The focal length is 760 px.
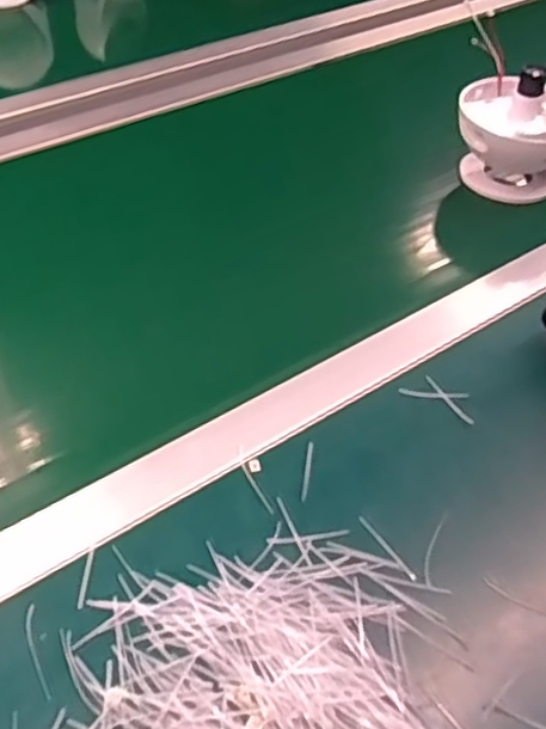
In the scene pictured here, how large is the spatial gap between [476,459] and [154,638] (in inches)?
9.14

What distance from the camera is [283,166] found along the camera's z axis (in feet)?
2.950

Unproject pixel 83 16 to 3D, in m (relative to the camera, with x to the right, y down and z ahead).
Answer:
(-0.297, -0.545, 1.131)

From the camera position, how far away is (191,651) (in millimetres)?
410

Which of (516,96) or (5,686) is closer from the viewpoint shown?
(5,686)

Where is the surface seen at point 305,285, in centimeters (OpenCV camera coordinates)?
(4.1, -10.4, 96.5)

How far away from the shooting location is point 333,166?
2.873 feet

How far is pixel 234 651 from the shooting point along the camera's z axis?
0.411m

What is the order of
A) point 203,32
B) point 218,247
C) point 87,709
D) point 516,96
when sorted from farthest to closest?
point 203,32 > point 218,247 > point 516,96 > point 87,709

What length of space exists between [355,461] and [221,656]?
0.150 meters

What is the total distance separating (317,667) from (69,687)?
0.412 ft

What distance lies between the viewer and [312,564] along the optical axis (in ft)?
1.473

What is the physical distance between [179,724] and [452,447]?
0.241m

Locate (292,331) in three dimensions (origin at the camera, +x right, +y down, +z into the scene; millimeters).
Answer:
(25, -46, 999)

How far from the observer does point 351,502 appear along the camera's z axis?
0.479 meters

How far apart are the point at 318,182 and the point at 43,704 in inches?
25.85

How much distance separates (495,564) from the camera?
0.456m

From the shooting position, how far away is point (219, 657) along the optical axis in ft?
1.341

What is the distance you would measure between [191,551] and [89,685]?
0.089 metres

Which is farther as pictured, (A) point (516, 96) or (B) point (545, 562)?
(A) point (516, 96)

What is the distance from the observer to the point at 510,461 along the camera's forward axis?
0.509 m

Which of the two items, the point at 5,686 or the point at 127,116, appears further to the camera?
the point at 127,116

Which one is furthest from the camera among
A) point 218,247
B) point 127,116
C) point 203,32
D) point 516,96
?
point 203,32
